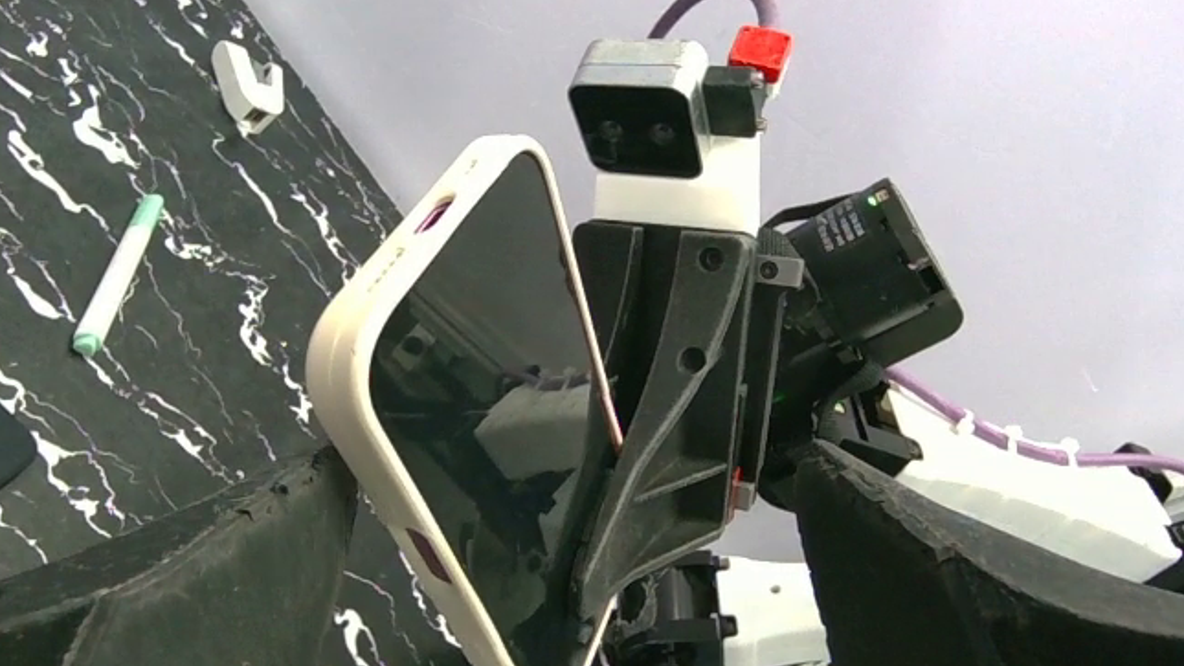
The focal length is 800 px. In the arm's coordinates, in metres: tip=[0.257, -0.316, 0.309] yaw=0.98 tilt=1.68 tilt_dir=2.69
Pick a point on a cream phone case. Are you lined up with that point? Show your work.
Cream phone case: at (355, 349)
Going straight down, the gripper lands at: (486, 496)
Offset right in the image: about -0.046 m
Offset up in the image: about -0.012 m (as if seen from straight overhead; perspective puts the point's pixel above the landing spot)
Image right, in the arm's axes = (cos(yaw), sin(yaw)) = (cos(0.98), sin(0.98)) = (0.557, 0.830)
Image up, in the arm's axes = (-sin(yaw), cos(yaw)) = (-0.830, 0.557)
Move = offset right * image right + offset up * image up = -0.046 * (0.557, 0.830) + (-0.012) * (-0.830, 0.557) = (-0.016, -0.045) m
Target = tip + move = (0.257, -0.316) + (-0.016, -0.045) = (0.241, -0.361) m
Length of the move = sqrt((-0.016)^2 + (-0.045)^2) = 0.048 m
Lined up (within 0.02 m)? 0.048 >= 0.02, so no
